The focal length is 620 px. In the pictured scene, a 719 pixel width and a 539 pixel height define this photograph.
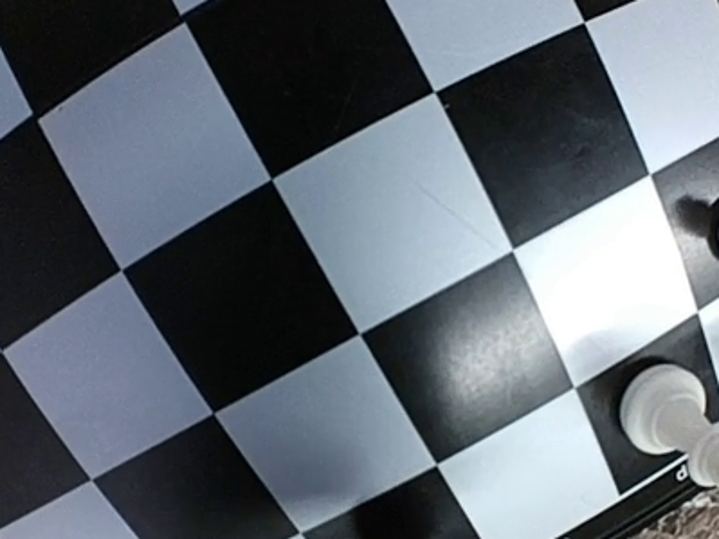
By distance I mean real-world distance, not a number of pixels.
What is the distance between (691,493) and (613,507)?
21 millimetres

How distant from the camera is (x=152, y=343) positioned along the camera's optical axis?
0.357 feet

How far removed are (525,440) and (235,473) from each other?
5.8cm

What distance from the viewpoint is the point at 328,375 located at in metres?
0.11

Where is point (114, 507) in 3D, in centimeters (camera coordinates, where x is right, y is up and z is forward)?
(-5.2, -4.8, 11.5)

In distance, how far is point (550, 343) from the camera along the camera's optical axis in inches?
4.49

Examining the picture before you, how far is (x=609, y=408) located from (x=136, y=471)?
97mm

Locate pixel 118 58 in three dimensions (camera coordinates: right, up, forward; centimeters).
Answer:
(-4.2, 3.7, 9.8)

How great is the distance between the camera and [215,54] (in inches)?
3.90

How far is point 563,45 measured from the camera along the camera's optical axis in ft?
0.34

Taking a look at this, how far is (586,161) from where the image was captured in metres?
0.11

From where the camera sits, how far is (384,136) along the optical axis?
104 mm

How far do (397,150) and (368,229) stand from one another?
0.048 ft

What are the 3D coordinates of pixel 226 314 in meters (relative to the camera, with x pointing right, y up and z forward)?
(-0.024, -0.008, 0.108)

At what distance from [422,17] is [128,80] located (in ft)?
0.17

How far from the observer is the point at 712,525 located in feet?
0.49

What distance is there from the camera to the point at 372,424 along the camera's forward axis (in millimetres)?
115

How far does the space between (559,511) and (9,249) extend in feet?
0.41
